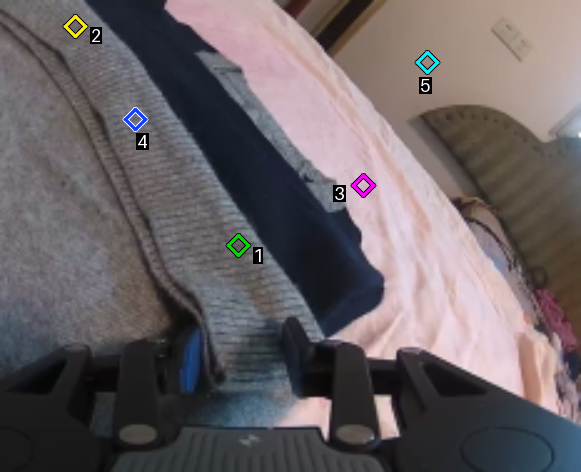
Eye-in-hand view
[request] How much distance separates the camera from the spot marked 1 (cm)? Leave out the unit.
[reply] 15.9
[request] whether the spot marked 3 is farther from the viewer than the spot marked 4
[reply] yes
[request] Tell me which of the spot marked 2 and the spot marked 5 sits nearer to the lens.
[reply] spot marked 2
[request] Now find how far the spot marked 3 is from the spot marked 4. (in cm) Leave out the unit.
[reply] 28.2
